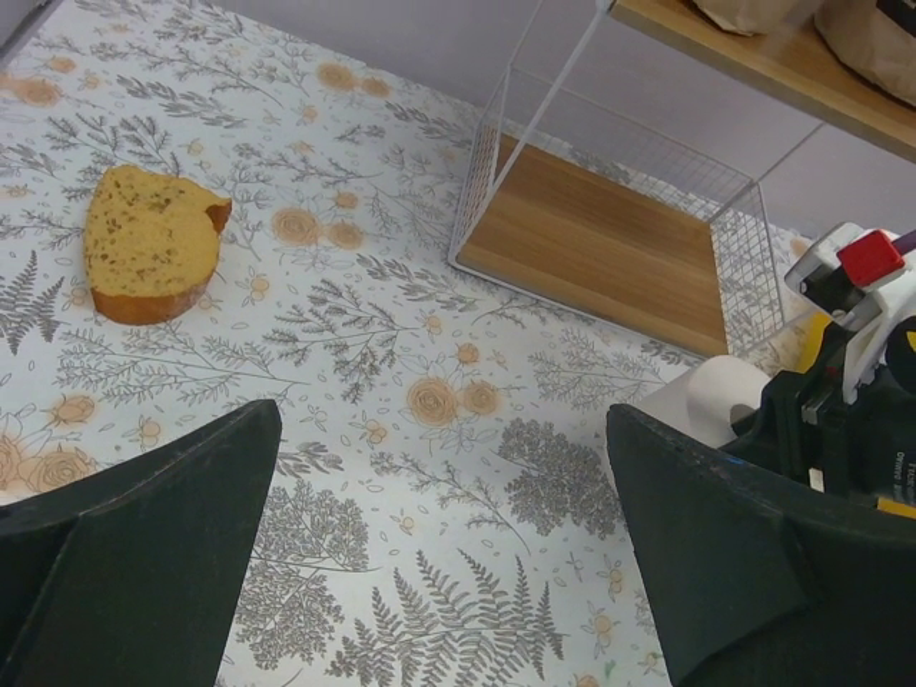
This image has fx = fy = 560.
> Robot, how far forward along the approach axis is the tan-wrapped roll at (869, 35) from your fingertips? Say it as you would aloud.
Twenty-nine centimetres
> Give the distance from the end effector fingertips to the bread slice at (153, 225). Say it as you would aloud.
Thirty-three centimetres
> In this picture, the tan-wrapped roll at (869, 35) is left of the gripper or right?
Right
